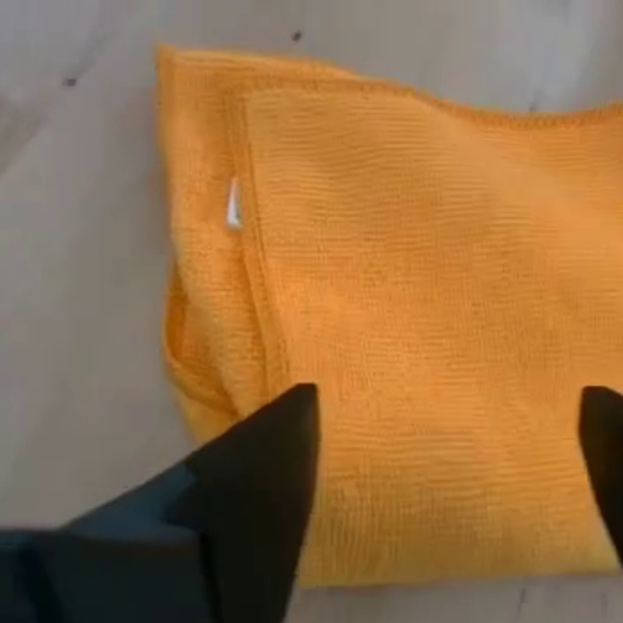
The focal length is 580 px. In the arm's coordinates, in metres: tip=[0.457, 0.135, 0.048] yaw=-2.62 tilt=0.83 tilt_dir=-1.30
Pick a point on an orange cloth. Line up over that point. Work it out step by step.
Orange cloth: at (480, 261)
Going straight down, the gripper lands at: (398, 458)
Gap right in the image ≈ 0.025 m
Gap up in the image ≈ 0.059 m
Image right, in the arm's axes = (cos(yaw), sin(yaw)) = (cos(-2.62), sin(-2.62)) = (-0.867, -0.498)
Image up, in the arm's axes = (-sin(yaw), cos(yaw)) = (0.498, -0.867)
Move = gap right * image right + gap up * image up = 0.025 * (-0.867, -0.498) + 0.059 * (0.498, -0.867) = (0.008, -0.064) m
Target = tip + move = (0.457, 0.135) + (0.008, -0.064) = (0.465, 0.071) m
Distance to move = sqrt(0.008^2 + (-0.064)^2) = 0.064 m
Lined up to begin with (within 0.02 m)? 0.064 >= 0.02, so no
